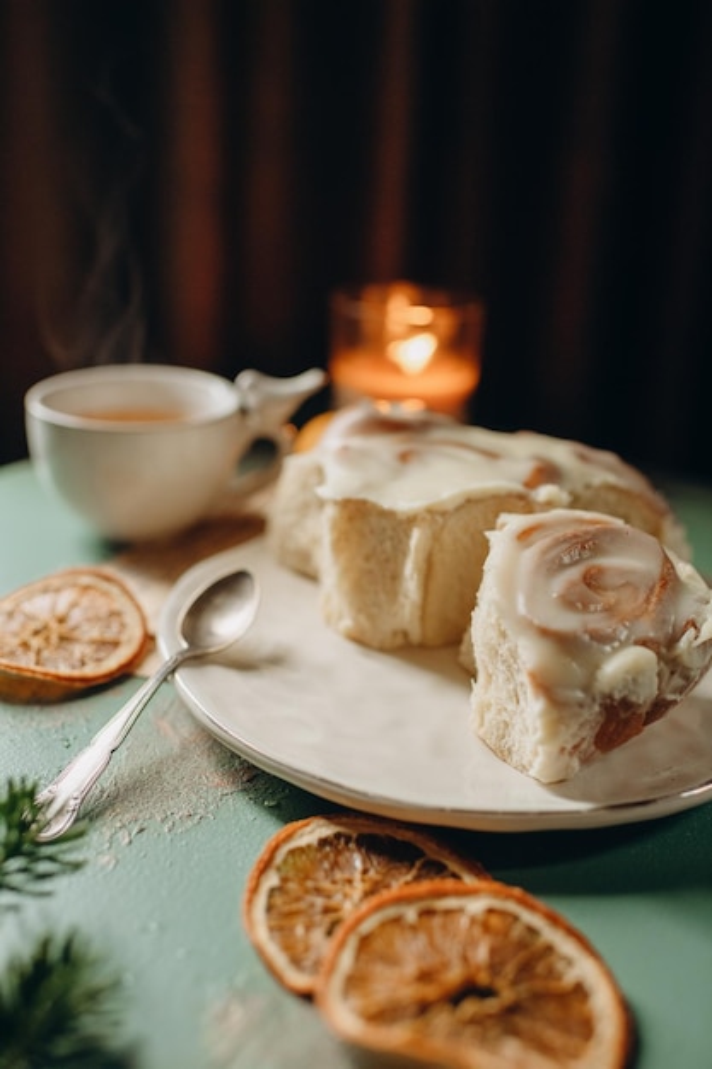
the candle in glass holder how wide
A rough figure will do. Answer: 7 centimeters
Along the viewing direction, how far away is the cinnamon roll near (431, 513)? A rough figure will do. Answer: 54 centimeters
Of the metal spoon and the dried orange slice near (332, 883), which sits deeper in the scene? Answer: The metal spoon
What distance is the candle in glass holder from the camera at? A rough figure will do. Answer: 73 centimeters
